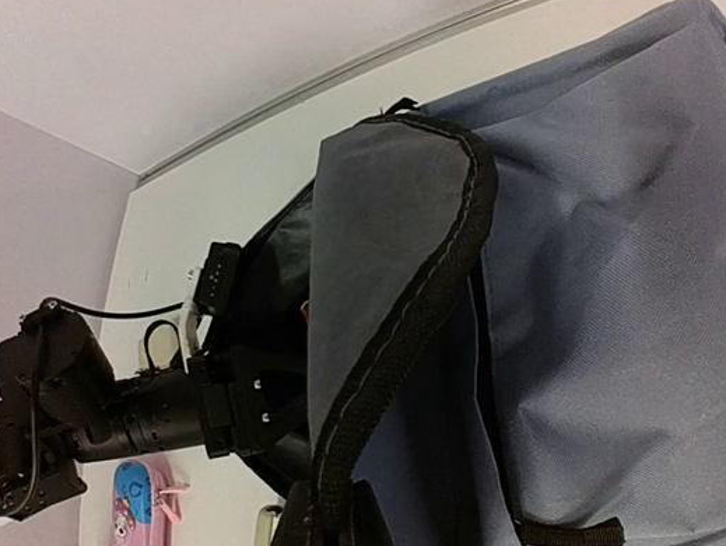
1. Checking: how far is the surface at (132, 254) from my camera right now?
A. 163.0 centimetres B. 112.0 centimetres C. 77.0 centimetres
C
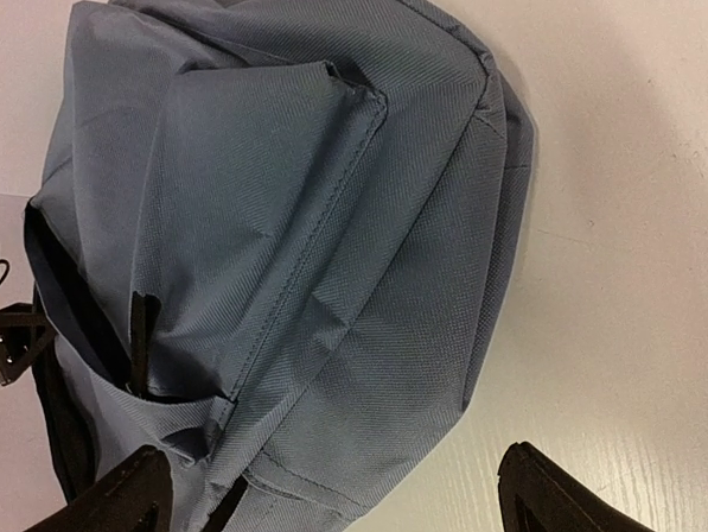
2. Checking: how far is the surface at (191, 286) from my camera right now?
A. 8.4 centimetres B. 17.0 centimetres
B
